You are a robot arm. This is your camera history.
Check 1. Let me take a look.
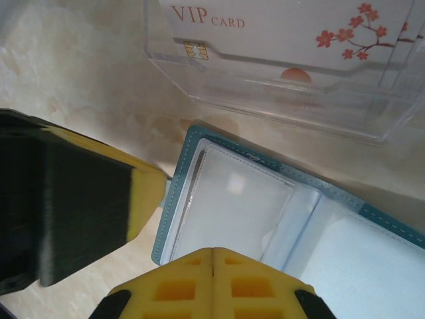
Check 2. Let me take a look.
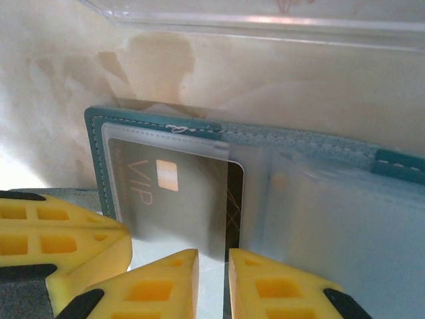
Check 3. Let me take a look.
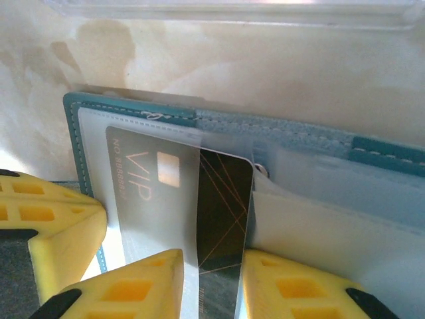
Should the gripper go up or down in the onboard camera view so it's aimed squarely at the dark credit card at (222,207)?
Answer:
up
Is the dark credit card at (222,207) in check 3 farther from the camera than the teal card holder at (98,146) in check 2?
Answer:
no
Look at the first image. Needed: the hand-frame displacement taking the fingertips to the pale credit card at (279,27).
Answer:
right 2.2 centimetres, then up 7.6 centimetres, then forward 3.2 centimetres
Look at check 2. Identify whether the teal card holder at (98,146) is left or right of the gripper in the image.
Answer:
left
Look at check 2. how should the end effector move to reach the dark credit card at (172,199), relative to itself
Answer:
left 1.5 centimetres, then up 1.9 centimetres, then forward 1.1 centimetres
